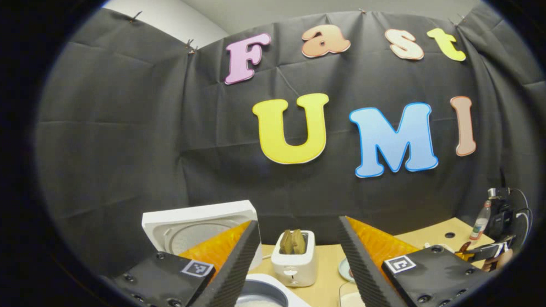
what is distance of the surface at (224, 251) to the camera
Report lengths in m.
0.098
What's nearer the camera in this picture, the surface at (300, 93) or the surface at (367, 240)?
surface at (367, 240)
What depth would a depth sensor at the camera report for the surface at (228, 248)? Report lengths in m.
0.103
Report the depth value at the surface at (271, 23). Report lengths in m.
0.788
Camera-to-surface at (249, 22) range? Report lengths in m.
1.780
